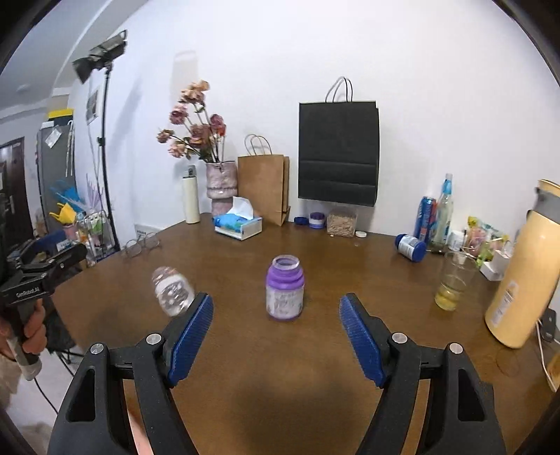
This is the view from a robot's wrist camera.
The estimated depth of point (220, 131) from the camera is 63.0 cm.
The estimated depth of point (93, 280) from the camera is 41.3 cm.
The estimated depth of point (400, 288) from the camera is 42.3 cm.
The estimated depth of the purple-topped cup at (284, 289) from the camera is 32.5 cm.
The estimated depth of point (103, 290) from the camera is 38.3 cm.
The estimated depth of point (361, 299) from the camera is 39.9 cm.
